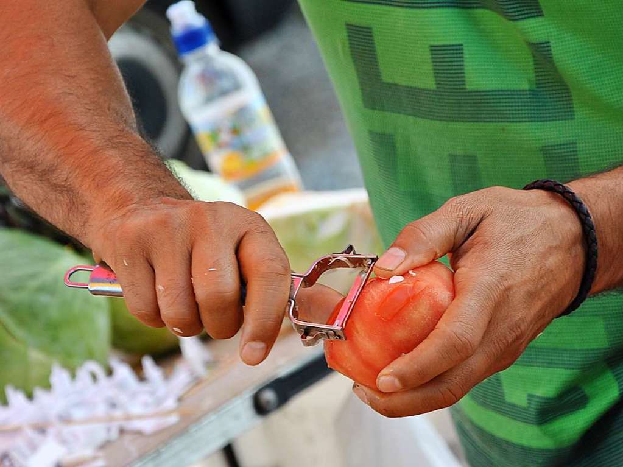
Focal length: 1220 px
Input: Let me know the depth of the spot at pixel 434,133. [inches] Format: JSON
Output: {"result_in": 33.1}
Input: Give me the depth of the braided black bracelet. [inches] Format: JSON
Output: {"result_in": 27.2}
Input: Out of the vegetable peeler and the spot at pixel 497,133, which is closer in? Format: JSON
Output: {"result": "vegetable peeler"}
